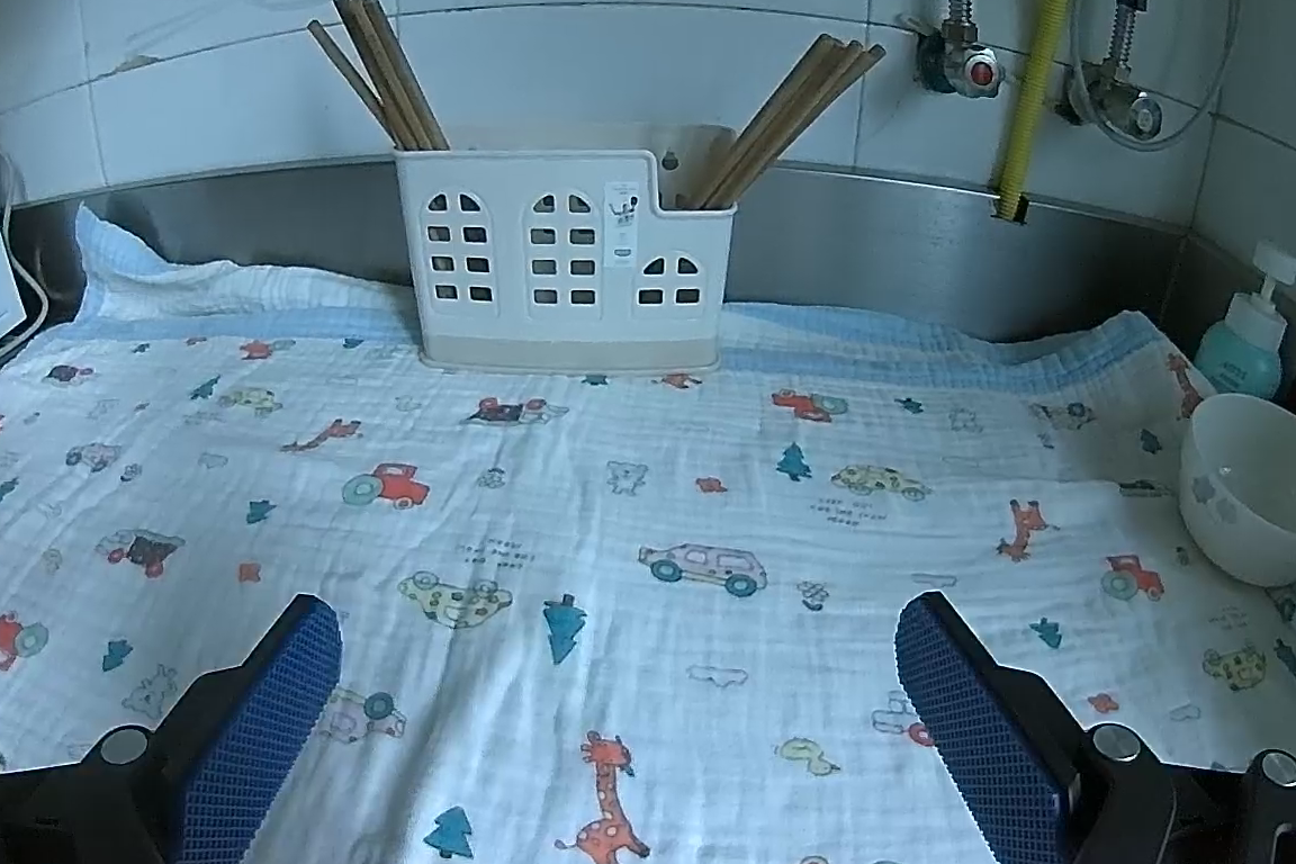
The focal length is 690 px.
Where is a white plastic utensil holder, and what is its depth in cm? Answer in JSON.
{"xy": [566, 255], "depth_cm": 38.2}
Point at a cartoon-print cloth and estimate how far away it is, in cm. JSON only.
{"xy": [617, 542], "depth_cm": 30.5}
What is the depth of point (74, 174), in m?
0.497
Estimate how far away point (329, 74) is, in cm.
44.6
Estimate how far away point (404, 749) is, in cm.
21.4
